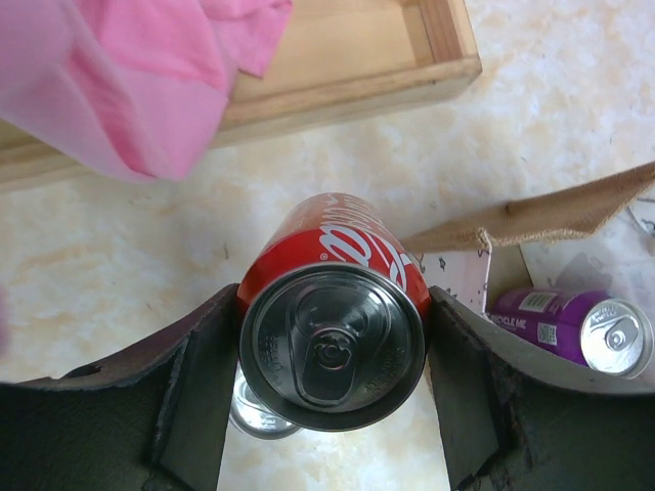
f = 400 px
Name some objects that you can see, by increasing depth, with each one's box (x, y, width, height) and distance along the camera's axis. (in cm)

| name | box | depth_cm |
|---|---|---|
| cardboard box | [403, 163, 252, 231] | 20.8 |
| silver can | [229, 365, 72, 75] | 22.8 |
| purple soda can | [488, 288, 165, 90] | 26.0 |
| pink cloth | [0, 0, 291, 181] | 26.8 |
| wooden tray | [0, 0, 482, 192] | 36.5 |

